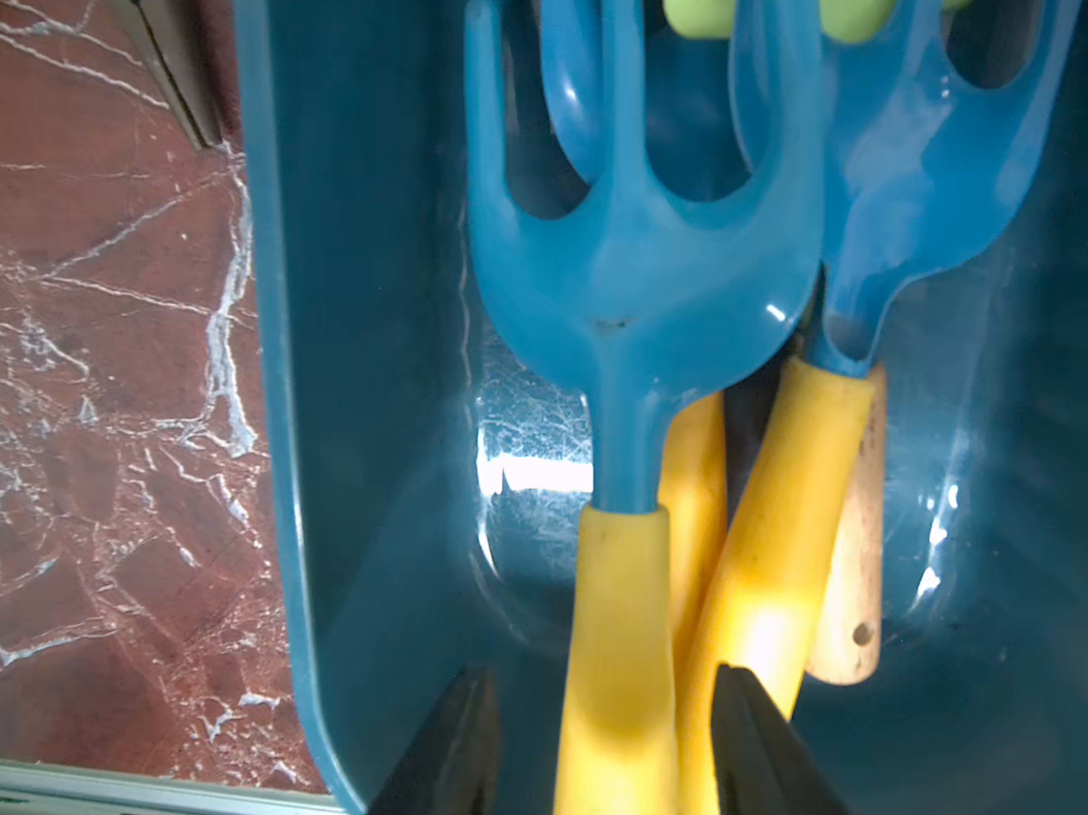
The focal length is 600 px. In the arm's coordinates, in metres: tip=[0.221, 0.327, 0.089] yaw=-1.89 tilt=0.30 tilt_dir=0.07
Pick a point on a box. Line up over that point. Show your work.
Box: pixel (353, 385)
Spot straight below the gripper: (636, 487)
Gap right in the image ≈ -0.055 m
Gap up in the image ≈ 0.039 m
Image right, in the arm's axes = (cos(yaw), sin(yaw)) = (cos(-1.89), sin(-1.89)) = (-0.314, -0.949)
Image up, in the arm's axes = (-sin(yaw), cos(yaw)) = (0.949, -0.314)
Move = gap right × image right + gap up × image up = -0.055 × (-0.314, -0.949) + 0.039 × (0.949, -0.314) = (0.054, 0.040) m
Goal = tip + move = (0.221, 0.327) + (0.054, 0.040) = (0.275, 0.367) m
Length of the move = √(0.054² + 0.040²) = 0.067 m
Lined up before moving (within 0.02 m)? 0.067 ≥ 0.02, so no
